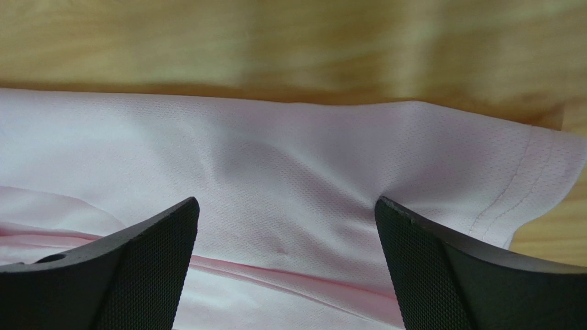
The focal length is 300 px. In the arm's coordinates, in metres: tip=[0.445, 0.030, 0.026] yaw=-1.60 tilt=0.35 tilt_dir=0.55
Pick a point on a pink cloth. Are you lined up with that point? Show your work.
Pink cloth: pixel (289, 178)
Where the gripper would land: (289, 195)
Offset right in the image ≈ 0.000 m
Offset up in the image ≈ 0.011 m
Image right, in the arm's axes = (cos(yaw), sin(yaw)) = (cos(-1.60), sin(-1.60)) = (-0.029, -1.000)
Image up, in the arm's axes = (-sin(yaw), cos(yaw)) = (1.000, -0.029)
Move = offset right × image right + offset up × image up = 0.000 × (-0.029, -1.000) + 0.011 × (1.000, -0.029) = (0.011, 0.000) m
Target = tip + move = (0.445, 0.030) + (0.011, 0.000) = (0.456, 0.030) m
Distance to move = √(0.011² + 0.000²) = 0.011 m
Lined up (within 0.02 m)? 0.011 < 0.02, so yes
